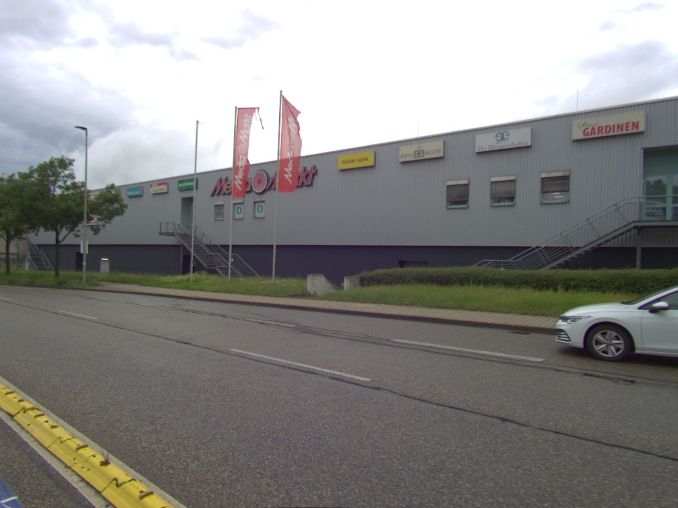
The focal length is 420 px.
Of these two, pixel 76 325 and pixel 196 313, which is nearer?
pixel 76 325

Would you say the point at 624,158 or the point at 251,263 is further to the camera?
the point at 251,263

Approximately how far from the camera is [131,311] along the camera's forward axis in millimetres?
13851

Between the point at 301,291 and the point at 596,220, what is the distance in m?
15.6

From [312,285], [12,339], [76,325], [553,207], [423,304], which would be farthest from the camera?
[553,207]

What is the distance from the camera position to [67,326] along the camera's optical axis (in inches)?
393

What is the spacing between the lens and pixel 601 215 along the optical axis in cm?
2269

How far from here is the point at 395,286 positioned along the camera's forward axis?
1944 centimetres

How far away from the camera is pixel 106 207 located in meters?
30.9

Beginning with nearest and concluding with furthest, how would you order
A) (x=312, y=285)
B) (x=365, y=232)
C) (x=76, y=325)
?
1. (x=76, y=325)
2. (x=312, y=285)
3. (x=365, y=232)

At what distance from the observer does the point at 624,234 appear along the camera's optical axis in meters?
21.8

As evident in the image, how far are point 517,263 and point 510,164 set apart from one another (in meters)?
5.55

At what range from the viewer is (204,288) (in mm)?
23064

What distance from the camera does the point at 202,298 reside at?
19.2 metres

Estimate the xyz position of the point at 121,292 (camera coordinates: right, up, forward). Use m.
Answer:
(-12.35, -2.12, 23.18)

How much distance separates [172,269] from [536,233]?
34.5 metres

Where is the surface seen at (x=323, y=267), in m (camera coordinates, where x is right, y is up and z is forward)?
(-1.27, -1.04, 32.63)

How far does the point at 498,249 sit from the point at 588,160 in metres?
6.35

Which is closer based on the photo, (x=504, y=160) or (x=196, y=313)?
(x=196, y=313)

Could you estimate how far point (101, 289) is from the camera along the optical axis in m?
25.2

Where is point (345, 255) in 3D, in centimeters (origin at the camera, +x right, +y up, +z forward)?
(43, -7, 3148)

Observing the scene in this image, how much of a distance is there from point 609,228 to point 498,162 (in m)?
6.60

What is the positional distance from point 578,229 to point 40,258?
69.4 metres
